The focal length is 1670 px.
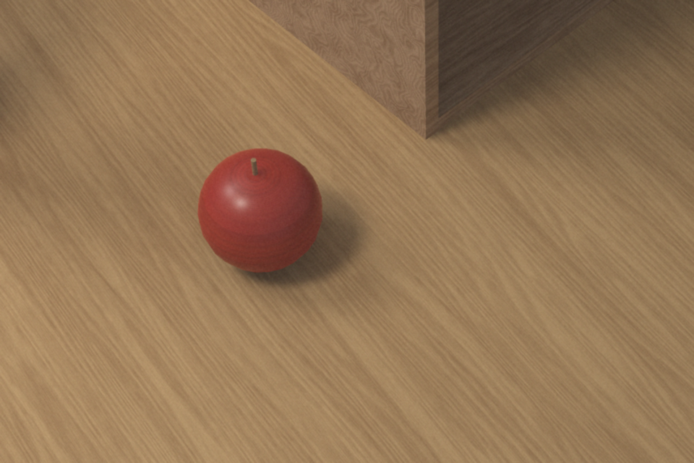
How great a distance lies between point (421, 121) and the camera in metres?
0.871

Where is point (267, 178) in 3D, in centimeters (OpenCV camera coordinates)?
(-3.8, -2.5, 79.5)

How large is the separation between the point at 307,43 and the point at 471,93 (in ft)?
0.328

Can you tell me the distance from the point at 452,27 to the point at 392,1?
0.327ft

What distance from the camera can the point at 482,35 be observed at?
91.0cm

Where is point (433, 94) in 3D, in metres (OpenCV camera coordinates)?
(0.044, -0.070, 0.856)

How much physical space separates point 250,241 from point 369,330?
7.3cm

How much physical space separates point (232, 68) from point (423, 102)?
12.1cm

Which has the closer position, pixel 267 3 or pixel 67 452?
pixel 67 452

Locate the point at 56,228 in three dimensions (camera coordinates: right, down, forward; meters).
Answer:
(-0.149, -0.002, 0.853)

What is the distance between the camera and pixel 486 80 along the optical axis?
2.920ft

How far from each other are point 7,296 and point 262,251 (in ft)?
0.440

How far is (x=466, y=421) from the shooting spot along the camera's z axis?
774 mm

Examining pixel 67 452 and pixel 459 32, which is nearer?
pixel 67 452

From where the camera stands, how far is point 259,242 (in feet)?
2.601

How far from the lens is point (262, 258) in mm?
800

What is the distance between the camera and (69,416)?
78.5cm

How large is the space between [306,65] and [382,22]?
0.084m

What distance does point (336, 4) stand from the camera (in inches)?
34.21

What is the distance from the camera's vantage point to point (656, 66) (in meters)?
0.903

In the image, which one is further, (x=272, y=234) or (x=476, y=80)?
(x=476, y=80)
